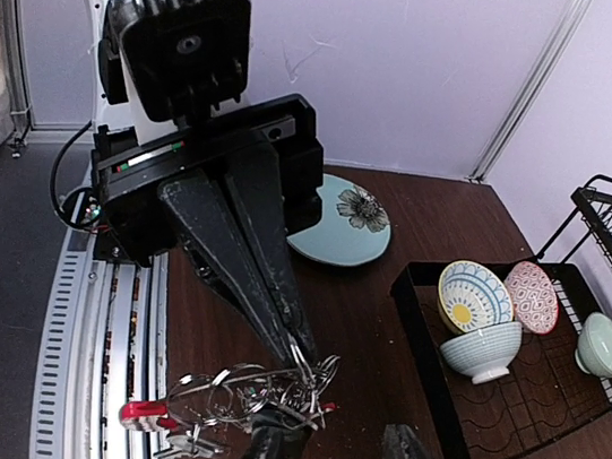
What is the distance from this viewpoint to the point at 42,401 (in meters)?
0.317

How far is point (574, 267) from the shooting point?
597mm

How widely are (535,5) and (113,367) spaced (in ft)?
3.038

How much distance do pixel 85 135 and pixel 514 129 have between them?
897 millimetres

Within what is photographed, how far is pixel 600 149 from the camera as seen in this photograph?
1.845ft

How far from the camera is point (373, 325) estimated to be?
49.9 centimetres

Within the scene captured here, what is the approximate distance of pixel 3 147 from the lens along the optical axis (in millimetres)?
540

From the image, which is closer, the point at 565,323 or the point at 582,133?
the point at 565,323

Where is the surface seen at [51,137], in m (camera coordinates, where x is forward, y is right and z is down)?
(0.587, -0.469, -0.170)

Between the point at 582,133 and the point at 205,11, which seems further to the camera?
the point at 582,133

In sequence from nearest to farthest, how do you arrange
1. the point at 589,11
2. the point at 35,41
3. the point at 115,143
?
the point at 115,143 < the point at 35,41 < the point at 589,11

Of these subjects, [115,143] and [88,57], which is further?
[88,57]

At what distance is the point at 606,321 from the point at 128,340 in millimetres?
716

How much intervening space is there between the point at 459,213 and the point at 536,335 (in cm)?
29.5

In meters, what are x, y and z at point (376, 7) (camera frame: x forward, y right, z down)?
(0.575, 0.115, -0.382)

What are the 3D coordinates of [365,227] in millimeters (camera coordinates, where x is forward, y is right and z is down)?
(615, 97, -3)

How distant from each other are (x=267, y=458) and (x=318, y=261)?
1.567 feet

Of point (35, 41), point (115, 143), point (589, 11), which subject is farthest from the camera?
point (589, 11)

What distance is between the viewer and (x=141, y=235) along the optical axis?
0.528 feet

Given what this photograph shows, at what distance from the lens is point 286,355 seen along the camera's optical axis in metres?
0.120

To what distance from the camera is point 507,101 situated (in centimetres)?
74.9

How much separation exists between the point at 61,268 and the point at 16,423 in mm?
208

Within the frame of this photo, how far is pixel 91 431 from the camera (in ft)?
1.040
